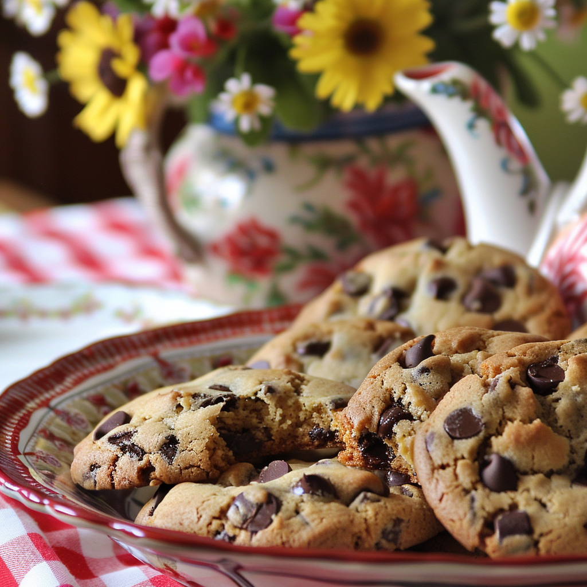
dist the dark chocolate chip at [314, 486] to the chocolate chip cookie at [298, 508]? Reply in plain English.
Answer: As the crow flies, the dark chocolate chip at [314, 486] to the chocolate chip cookie at [298, 508] is 0.008 metres.
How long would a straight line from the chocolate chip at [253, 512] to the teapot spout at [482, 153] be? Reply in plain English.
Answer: The actual distance between the chocolate chip at [253, 512] and the teapot spout at [482, 153] is close to 0.206 metres.
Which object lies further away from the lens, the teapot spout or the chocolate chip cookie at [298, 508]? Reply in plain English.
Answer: In terms of distance to the camera, between the teapot spout and the chocolate chip cookie at [298, 508] the larger belongs to the teapot spout.
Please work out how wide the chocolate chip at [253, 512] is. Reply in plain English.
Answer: The chocolate chip at [253, 512] measures 0.010 metres across.
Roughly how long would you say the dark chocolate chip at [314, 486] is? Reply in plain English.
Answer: The real-world length of the dark chocolate chip at [314, 486] comes to approximately 0.011 metres.
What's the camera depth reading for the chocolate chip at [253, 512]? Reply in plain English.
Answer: As far as I can tell, the chocolate chip at [253, 512] is 0.279 metres from the camera.
